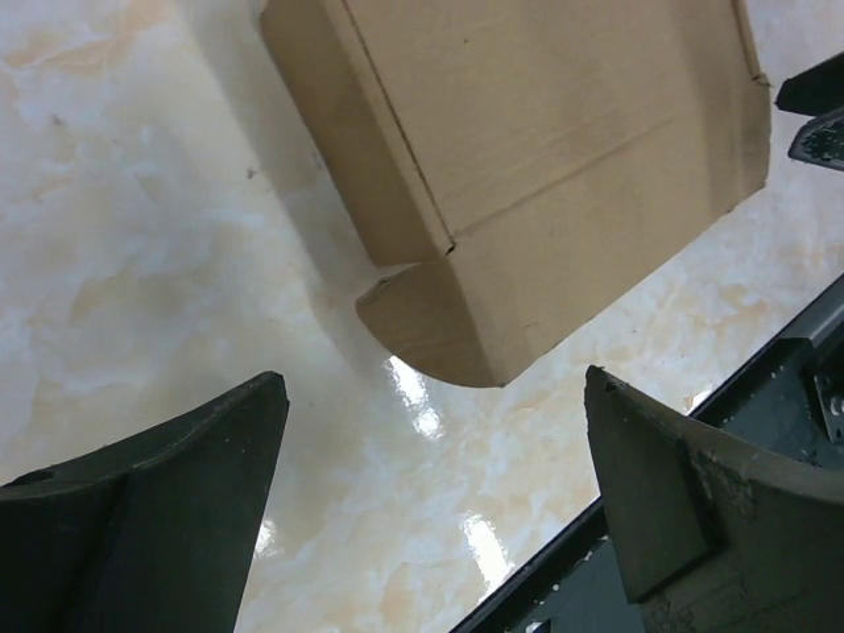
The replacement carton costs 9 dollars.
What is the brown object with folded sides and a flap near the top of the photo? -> A cardboard box
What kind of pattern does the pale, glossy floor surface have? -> A marbled pattern
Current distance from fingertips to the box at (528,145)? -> I estimate 8.0 cm.
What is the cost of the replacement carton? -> The replacement carton costs 9 dollars.
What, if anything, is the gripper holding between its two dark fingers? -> The gripper is not holding anything between its fingers.
